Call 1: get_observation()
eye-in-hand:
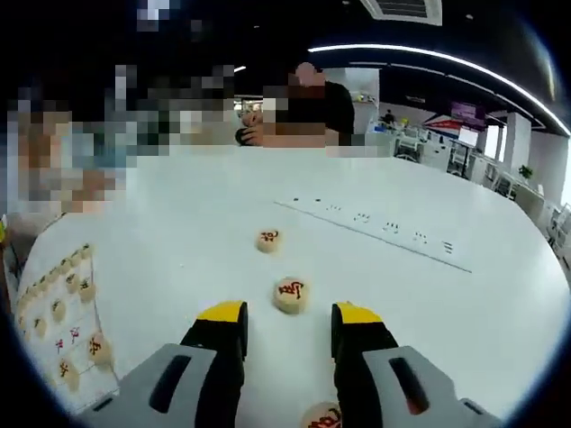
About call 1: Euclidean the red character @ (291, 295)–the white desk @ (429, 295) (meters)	0.12
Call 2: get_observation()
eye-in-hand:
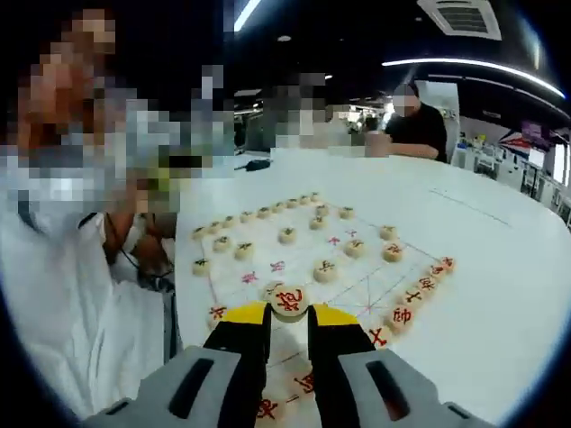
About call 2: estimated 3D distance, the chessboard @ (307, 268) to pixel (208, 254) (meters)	0.14
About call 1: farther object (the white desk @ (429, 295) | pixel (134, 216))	pixel (134, 216)
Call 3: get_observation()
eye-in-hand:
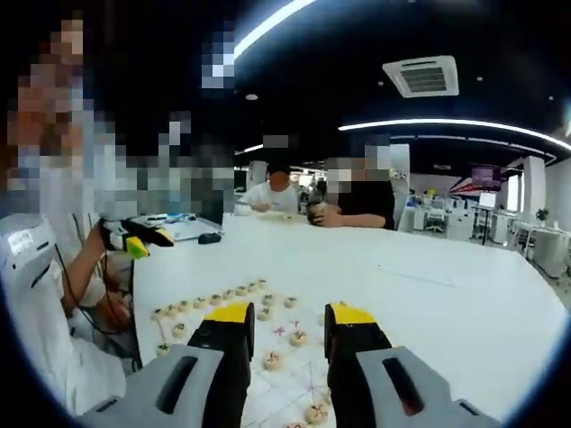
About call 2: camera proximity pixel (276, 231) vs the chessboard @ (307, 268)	chessboard @ (307, 268)
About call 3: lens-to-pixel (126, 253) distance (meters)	0.21
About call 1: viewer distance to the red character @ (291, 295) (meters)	0.13
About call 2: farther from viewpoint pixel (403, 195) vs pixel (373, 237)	pixel (403, 195)
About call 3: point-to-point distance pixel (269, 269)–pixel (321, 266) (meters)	0.15
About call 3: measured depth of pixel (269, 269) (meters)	0.49
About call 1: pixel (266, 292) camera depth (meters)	0.14
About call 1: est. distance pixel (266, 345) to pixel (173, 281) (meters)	0.10
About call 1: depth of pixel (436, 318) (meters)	0.10
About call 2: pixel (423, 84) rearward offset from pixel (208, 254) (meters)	2.32
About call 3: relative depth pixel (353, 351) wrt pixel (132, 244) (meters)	-0.15
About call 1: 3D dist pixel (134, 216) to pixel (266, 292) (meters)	0.28
